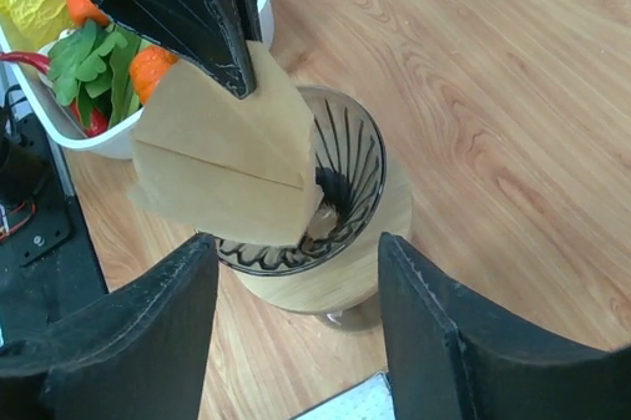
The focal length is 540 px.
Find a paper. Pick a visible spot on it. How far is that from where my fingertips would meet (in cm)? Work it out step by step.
Where the fingertips would meet: pixel (277, 246), depth: about 14.9 cm
Paper: pixel (225, 147), depth: about 25.5 cm
Ahead = object depth - fingertip depth = 25.5 - 14.9 = 10.6 cm
Right of the fingertips: about -2.9 cm
Down from the fingertips: about -3.4 cm
Total distance = sqrt(ahead^2 + right^2 + down^2) = sqrt(10.6^2 + (-2.9)^2 + (-3.4)^2) = 11.5 cm
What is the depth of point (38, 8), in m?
0.606
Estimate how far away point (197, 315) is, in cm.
11.8
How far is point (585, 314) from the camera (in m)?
0.383
